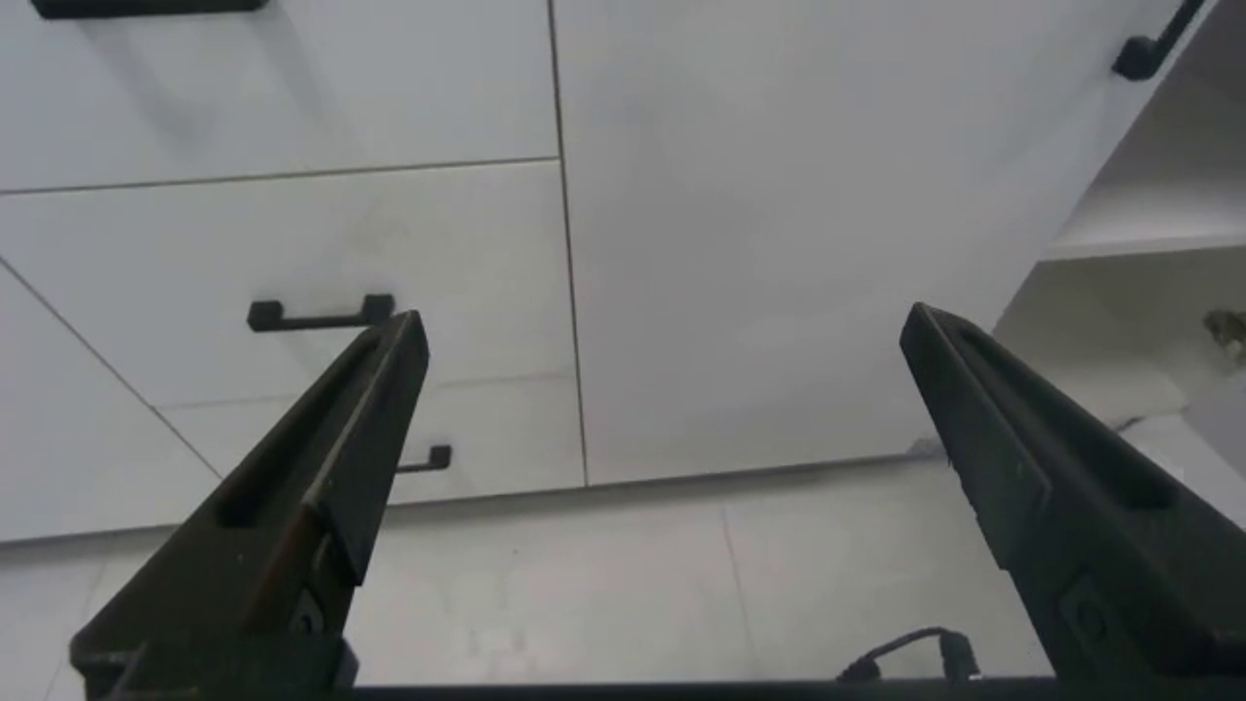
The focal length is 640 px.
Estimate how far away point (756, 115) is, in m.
0.41
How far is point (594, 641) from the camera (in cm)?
74.9
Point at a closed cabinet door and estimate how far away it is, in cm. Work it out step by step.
Position in the image: (781, 215)
Edge pixels: (574, 241), (1074, 209)
Apparent span = sqrt((1074 - 574)**2 + (241 - 209)**2) = 501 px
Real span ~ 39.8 cm
Distance = focal length * real span / apparent span = 640 * 39.8 / 501 = 50.8 cm
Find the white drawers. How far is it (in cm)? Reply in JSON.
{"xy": [293, 232], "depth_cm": 43.7}
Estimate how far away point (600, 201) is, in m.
0.45
